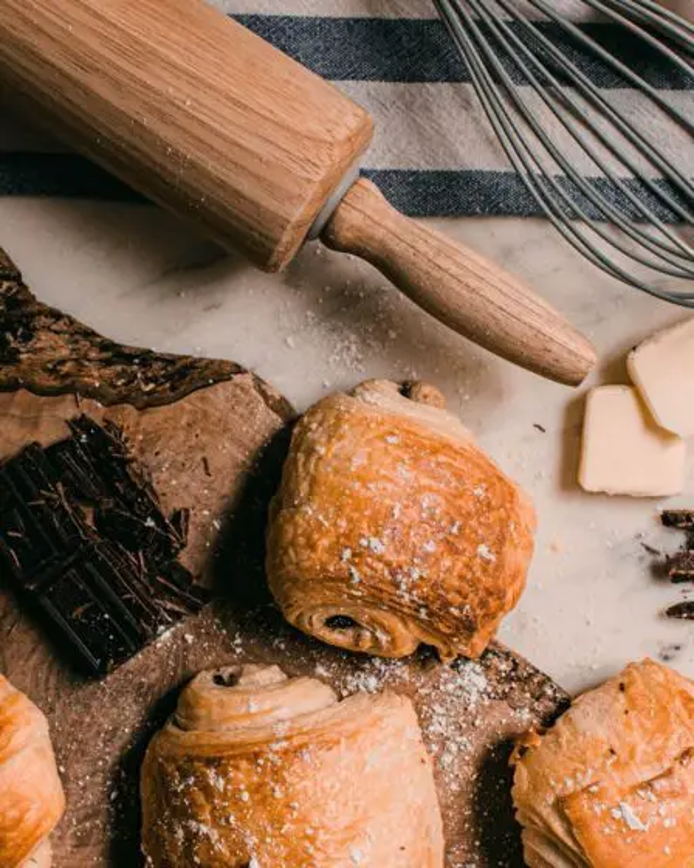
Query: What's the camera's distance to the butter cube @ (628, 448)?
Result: Estimated at 0.577 m.
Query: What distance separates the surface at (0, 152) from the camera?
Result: Roughly 0.568 m.
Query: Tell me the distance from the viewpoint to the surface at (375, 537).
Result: 0.523 m or so.
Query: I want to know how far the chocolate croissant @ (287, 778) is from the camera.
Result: Estimated at 0.518 m.
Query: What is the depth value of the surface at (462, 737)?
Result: Looks like 0.562 m.
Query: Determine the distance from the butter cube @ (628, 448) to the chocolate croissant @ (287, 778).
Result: Estimated: 0.152 m.
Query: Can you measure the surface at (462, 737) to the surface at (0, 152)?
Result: Best guess: 0.230 m.
